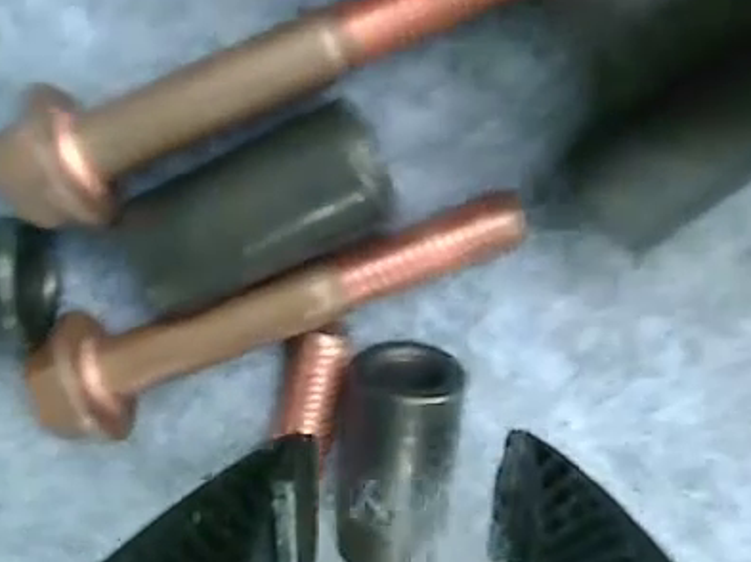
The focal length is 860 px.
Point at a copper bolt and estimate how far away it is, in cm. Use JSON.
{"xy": [62, 157], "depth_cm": 10.8}
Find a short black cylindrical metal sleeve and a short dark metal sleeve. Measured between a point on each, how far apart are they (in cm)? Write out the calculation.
Short black cylindrical metal sleeve: at (299, 192), depth ≈ 11.0 cm
Short dark metal sleeve: at (406, 387), depth ≈ 12.5 cm
Difference across the image ≈ 3.0 cm
Depth difference = 12.5 - 11.0 = 1.5 cm
Distance = √(difference across the image² + depth difference²) = √(3.0² + 1.5²) = 3.4 cm
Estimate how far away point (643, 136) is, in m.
0.109
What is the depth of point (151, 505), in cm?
14.8
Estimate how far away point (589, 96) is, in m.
0.119
